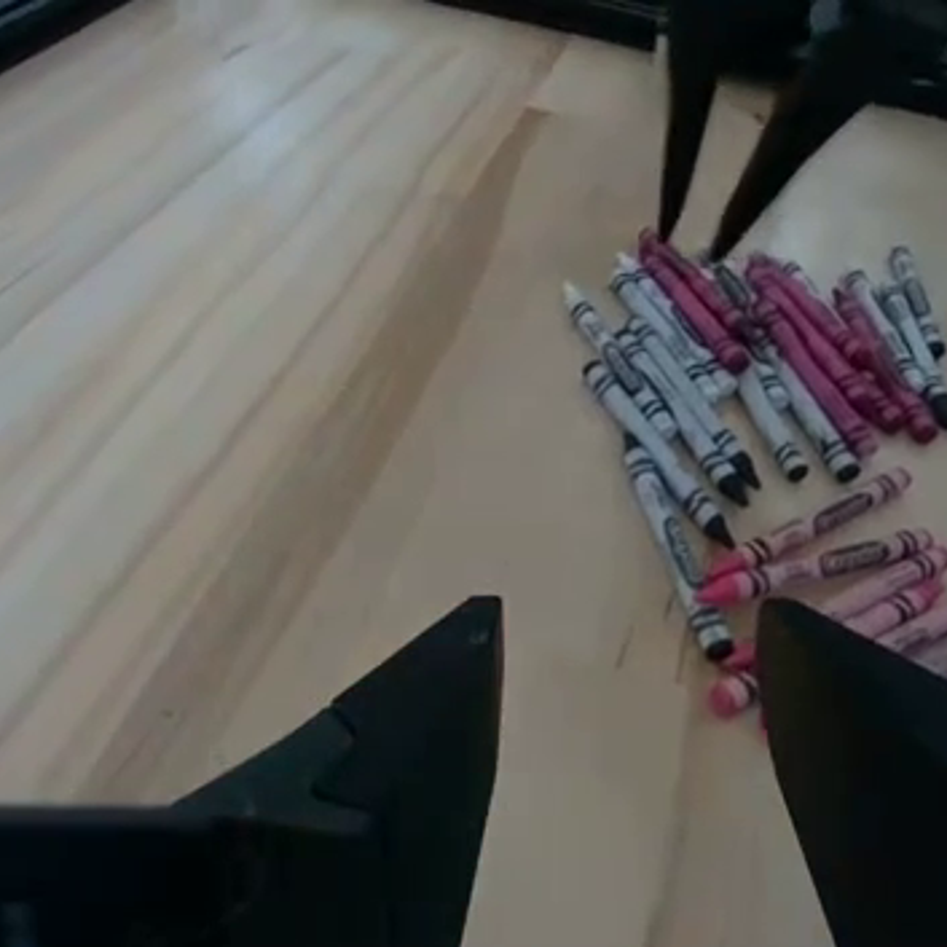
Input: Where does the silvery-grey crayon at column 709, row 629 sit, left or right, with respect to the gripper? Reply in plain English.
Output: The lateral correction needed for the silvery-grey crayon at column 709, row 629 is to the right.
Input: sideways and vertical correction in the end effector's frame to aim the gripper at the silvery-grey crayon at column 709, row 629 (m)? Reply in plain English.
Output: To line the gripper up with the silvery-grey crayon at column 709, row 629 in its own frame, it should move 0.033 metres to the right and 0.069 metres down.
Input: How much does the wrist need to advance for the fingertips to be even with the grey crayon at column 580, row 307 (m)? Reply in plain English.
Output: Projected onto the approach axis, the distance from the fingertips to the grey crayon at column 580, row 307 comes to 0.255 metres.
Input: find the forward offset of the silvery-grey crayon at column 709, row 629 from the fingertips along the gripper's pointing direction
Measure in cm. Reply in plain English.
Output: Measured along the approach axis, the fingertips are short of the silvery-grey crayon at column 709, row 629 by 12.8 centimetres.
